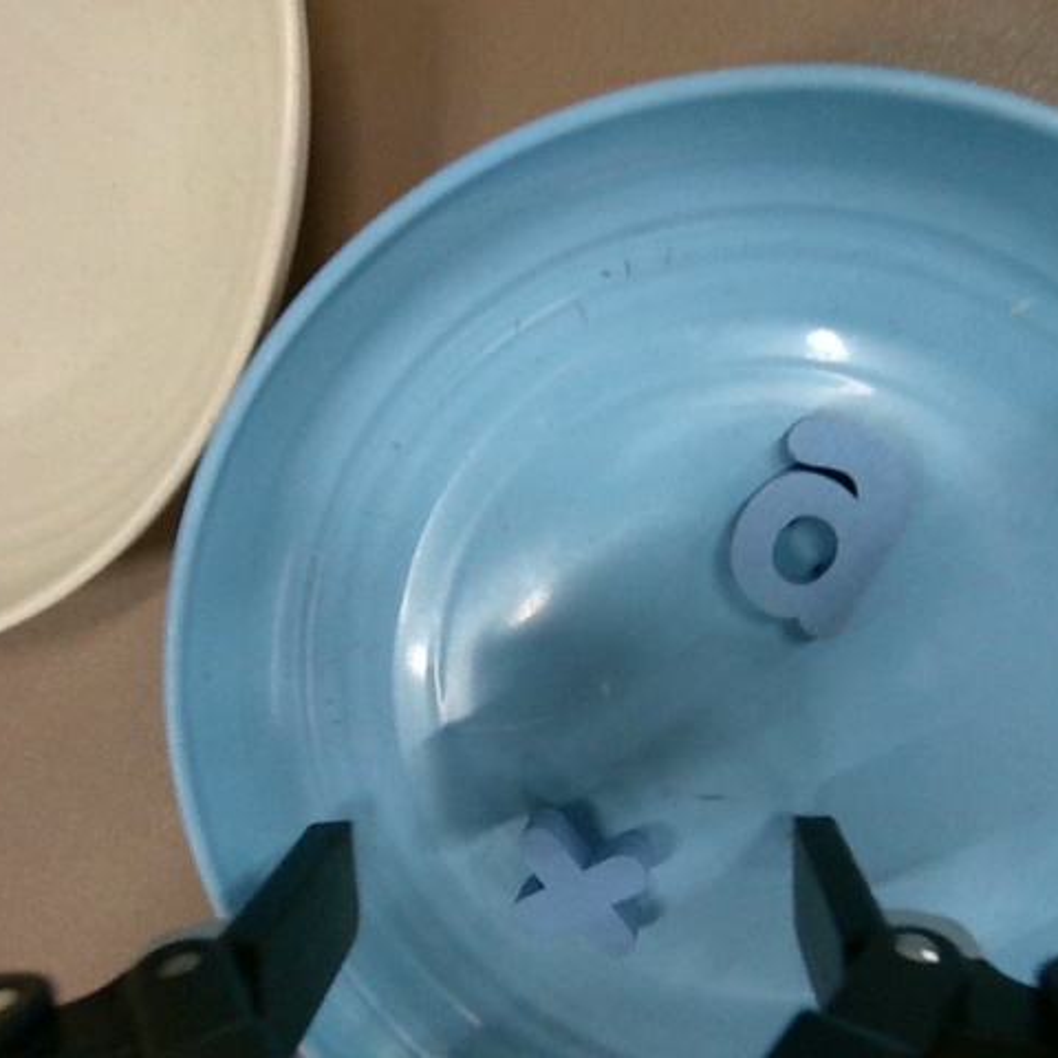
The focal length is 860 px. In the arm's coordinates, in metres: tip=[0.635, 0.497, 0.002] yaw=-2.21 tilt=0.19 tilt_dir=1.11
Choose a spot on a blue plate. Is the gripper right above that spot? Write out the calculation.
Blue plate: pixel (459, 611)
Where the gripper would land: (572, 843)
Offset right in the picture ≈ -0.021 m
Offset up in the picture ≈ 0.045 m
Picture right, in the arm's axes = (cos(yaw), sin(yaw)) = (cos(-2.21), sin(-2.21)) = (-0.597, -0.803)
Picture up, in the arm's axes = (-sin(yaw), cos(yaw)) = (0.803, -0.597)
Move = offset right × picture right + offset up × picture up = -0.021 × (-0.597, -0.803) + 0.045 × (0.803, -0.597) = (0.049, -0.010) m
New position = tip + move = (0.635, 0.497) + (0.049, -0.010) = (0.684, 0.487) m
Length of the move = √(0.049² + (-0.010)²) = 0.050 m
Lined up (within 0.02 m)? 0.050 ≥ 0.02, so no
